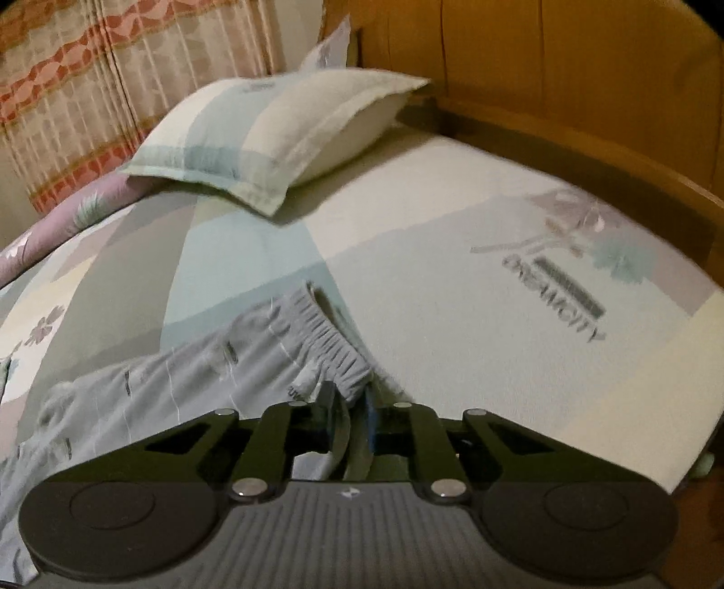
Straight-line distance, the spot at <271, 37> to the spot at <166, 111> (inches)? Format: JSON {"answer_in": 35.6}
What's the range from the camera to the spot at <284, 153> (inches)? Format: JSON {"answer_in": 15.7}
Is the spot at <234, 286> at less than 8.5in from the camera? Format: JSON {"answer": false}
